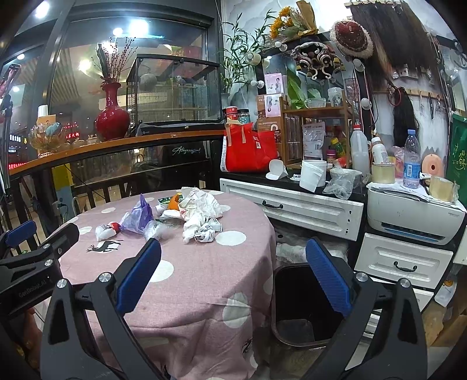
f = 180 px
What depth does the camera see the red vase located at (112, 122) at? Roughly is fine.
32 in or so.
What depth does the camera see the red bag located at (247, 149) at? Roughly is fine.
36 in or so.
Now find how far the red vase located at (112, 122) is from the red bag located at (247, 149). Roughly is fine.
Around 32 in, point to point.
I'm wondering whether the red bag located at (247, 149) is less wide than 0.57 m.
yes
